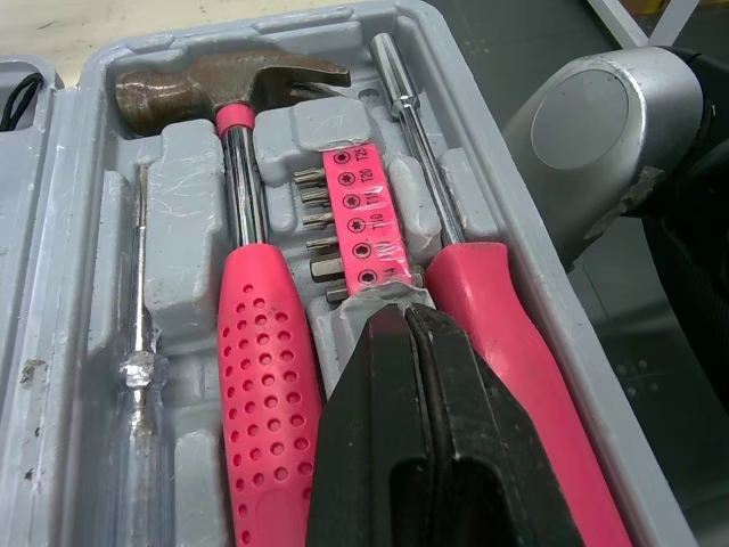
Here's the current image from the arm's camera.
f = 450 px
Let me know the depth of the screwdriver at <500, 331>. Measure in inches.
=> Somewhere near 3.9 inches.
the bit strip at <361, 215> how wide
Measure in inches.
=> Around 0.6 inches, I'd say.
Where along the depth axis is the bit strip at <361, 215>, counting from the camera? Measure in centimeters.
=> It's 11.6 centimeters away.
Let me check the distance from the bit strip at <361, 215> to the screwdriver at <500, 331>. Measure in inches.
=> Approximately 1.8 inches.
